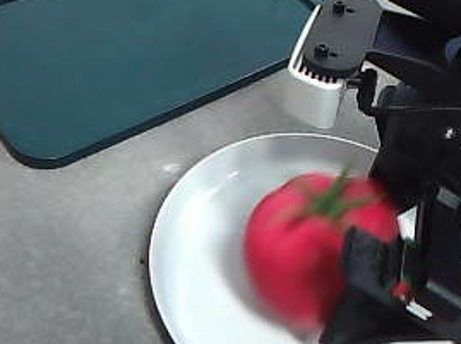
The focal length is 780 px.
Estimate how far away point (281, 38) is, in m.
0.578
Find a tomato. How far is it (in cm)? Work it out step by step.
Pixel: (299, 223)
Opposite edges: (261, 299), (362, 178)
Size in the image = √((362 - 261)² + (299 - 178)²) = 158 px
True size ≈ 8.1 cm
Distance from the camera = focal length · true size / size in the image = 780 · 8.1 / 158 = 40.0 cm
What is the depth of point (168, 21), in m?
0.571
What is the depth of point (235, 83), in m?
0.531
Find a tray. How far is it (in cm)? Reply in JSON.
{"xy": [81, 57], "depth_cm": 53.0}
